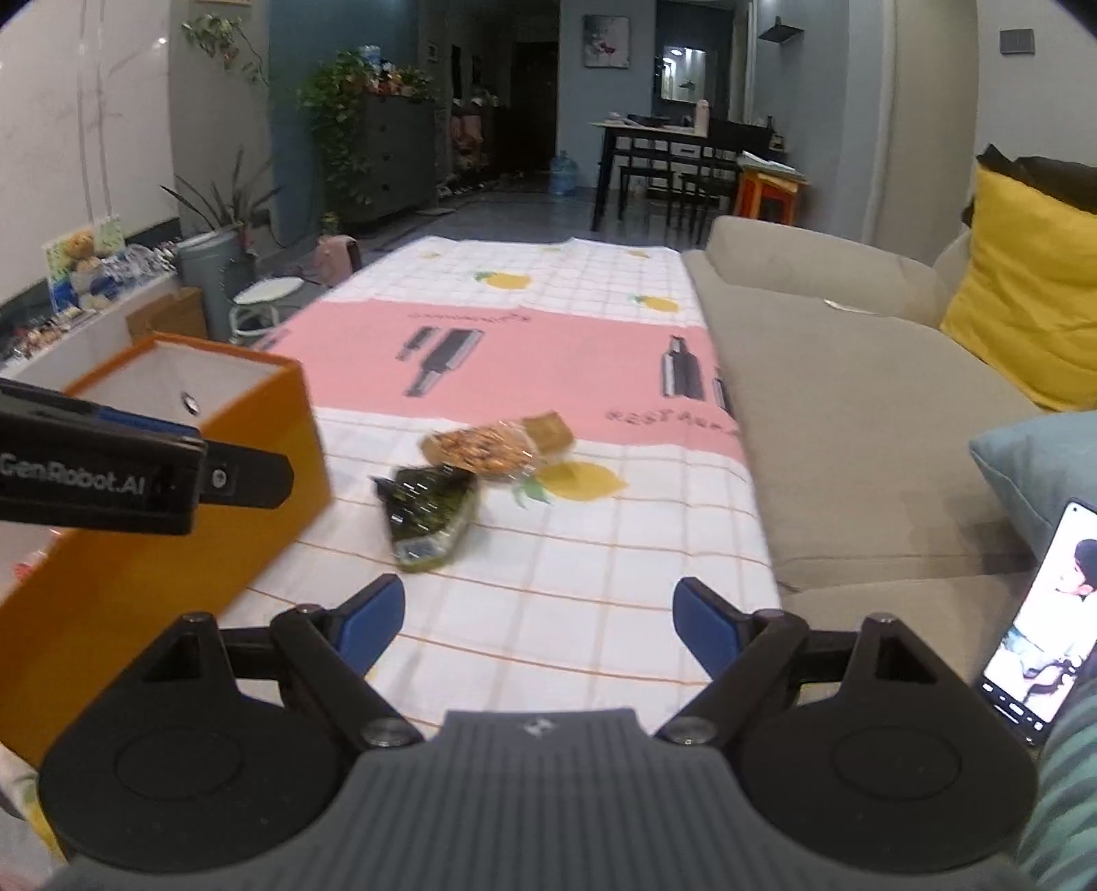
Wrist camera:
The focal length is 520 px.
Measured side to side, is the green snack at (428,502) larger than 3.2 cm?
yep
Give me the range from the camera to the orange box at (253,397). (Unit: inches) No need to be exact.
Estimated at 10 in.
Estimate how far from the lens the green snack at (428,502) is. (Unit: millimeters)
About 336 mm from the camera.
